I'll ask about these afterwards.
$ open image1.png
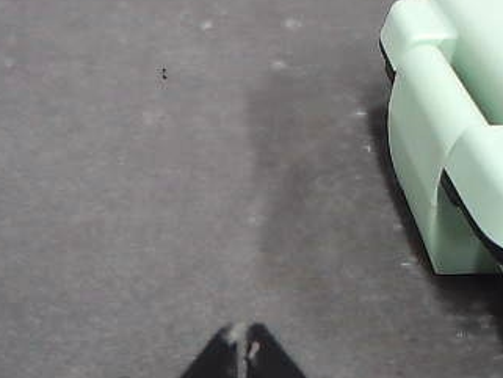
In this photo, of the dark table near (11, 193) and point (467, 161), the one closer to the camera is point (467, 161).
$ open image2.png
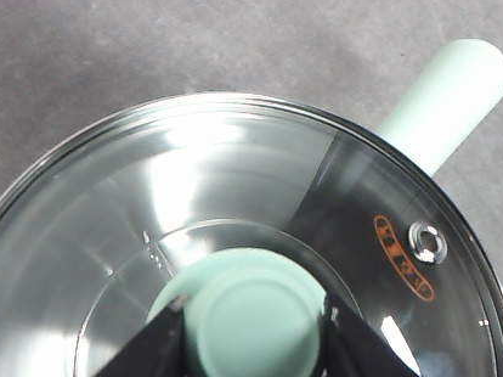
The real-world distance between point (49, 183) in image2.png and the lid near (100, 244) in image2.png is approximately 25 mm.
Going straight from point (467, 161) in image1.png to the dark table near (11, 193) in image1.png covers 214 mm.
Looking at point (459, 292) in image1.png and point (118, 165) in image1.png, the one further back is point (118, 165) in image1.png.
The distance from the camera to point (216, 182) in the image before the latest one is 356 mm.
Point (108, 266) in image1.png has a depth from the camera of 304 mm.
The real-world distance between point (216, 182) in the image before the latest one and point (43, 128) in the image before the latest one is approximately 110 mm.
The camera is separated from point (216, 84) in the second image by 340 mm.
